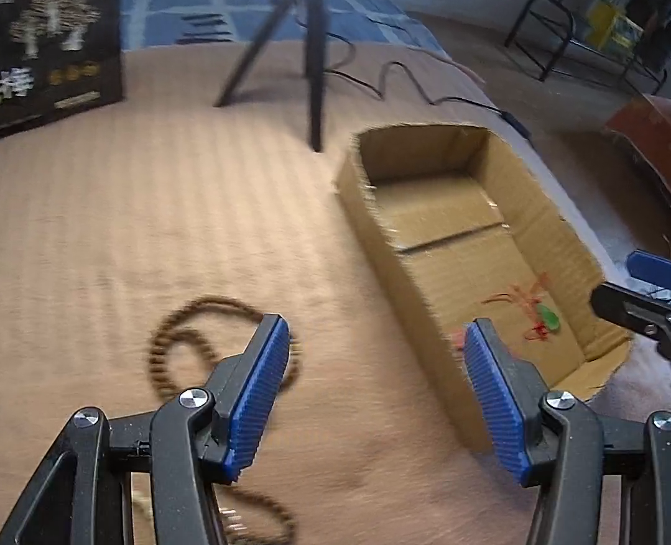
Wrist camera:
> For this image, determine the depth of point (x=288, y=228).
307 mm
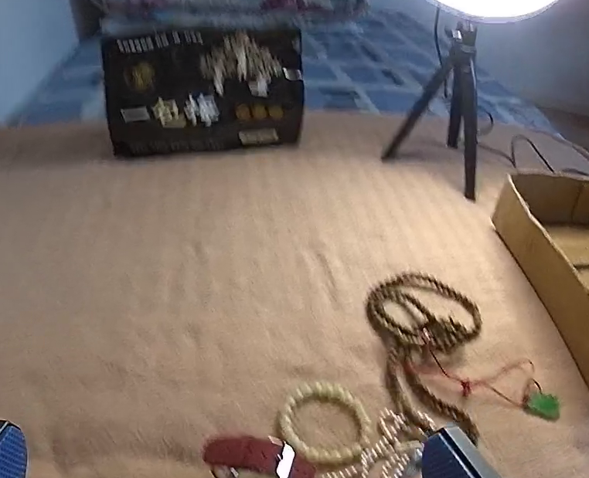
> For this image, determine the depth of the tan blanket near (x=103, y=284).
376 mm
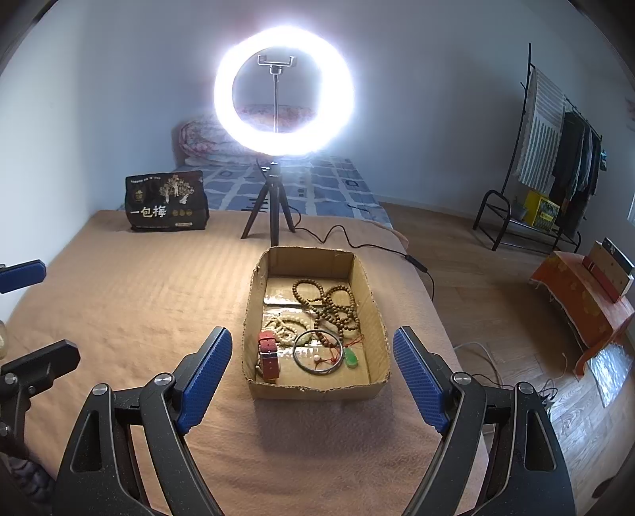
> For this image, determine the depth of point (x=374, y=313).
341 mm
